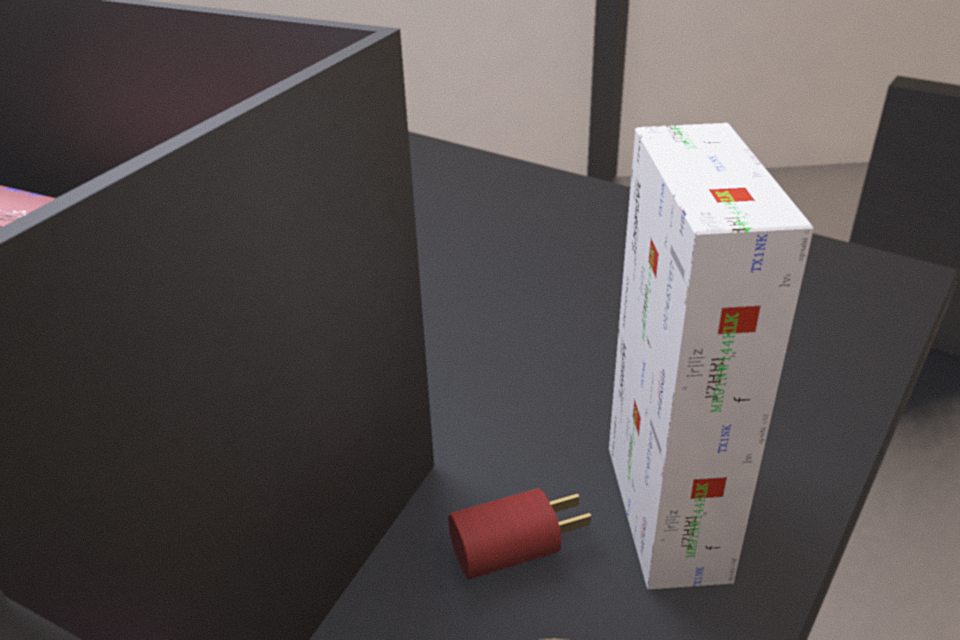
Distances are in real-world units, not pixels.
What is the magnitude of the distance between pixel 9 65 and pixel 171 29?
0.367 ft

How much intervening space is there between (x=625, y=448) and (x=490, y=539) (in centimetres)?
8.0

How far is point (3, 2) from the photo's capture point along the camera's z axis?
0.38m

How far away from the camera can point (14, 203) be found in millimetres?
354

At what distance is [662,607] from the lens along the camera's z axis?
14.10 inches

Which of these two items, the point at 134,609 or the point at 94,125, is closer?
the point at 134,609

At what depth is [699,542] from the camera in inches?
13.76

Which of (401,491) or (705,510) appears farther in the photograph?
(401,491)

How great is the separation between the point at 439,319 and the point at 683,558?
0.24 metres

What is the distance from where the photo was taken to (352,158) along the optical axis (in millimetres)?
297

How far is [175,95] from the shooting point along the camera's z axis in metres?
0.36

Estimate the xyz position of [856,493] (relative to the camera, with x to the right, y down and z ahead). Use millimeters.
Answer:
(183, 84, 409)

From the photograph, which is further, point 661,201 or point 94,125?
point 94,125

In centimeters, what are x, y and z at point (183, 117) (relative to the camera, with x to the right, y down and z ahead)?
(-13.0, -8.9, 36.9)

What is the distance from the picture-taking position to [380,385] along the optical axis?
35.6 centimetres

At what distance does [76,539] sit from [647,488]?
222 millimetres

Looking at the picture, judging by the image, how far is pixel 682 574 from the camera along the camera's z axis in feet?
1.18
